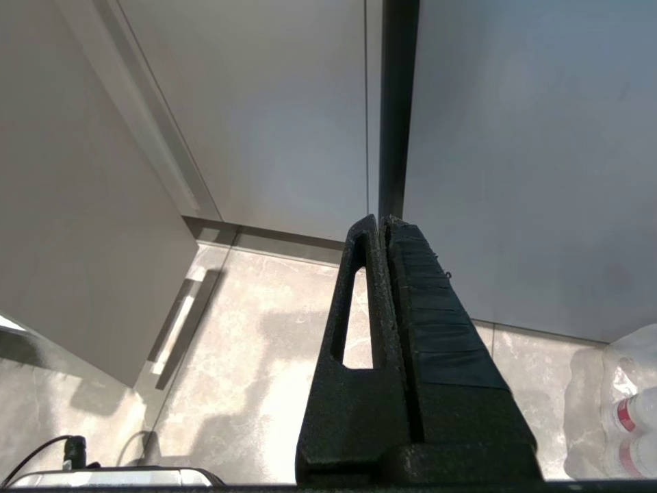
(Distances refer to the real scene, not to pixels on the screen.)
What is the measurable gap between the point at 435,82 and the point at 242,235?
2.115 ft

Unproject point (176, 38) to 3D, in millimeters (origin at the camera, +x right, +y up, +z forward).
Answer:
(-193, 263, 564)

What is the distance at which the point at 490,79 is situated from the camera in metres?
0.413

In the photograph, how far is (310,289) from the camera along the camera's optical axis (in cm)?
92.9

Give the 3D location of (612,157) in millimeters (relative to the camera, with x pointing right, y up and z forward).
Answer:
(298, 94, 448)

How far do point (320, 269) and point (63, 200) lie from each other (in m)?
0.506

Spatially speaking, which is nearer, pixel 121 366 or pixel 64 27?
pixel 64 27

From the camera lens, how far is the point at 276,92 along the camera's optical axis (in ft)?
1.946

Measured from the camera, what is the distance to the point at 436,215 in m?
0.612

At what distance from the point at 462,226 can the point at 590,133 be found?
21.6 cm

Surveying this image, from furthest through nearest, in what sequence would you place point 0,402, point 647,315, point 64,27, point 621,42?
point 0,402 > point 647,315 > point 64,27 > point 621,42

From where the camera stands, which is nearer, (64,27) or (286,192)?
(64,27)

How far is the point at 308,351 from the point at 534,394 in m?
0.435

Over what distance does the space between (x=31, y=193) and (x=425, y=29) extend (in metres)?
0.474

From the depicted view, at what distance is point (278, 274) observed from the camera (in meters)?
0.951

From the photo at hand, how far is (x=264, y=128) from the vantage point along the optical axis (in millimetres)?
658

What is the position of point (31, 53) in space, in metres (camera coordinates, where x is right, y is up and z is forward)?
(-0.324, 0.211, 0.491)

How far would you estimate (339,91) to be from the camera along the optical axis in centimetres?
56.7

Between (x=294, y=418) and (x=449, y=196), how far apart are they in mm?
504

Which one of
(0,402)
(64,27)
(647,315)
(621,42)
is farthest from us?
(0,402)

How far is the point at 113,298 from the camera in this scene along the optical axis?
69.8 cm

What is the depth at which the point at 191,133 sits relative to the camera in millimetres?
711
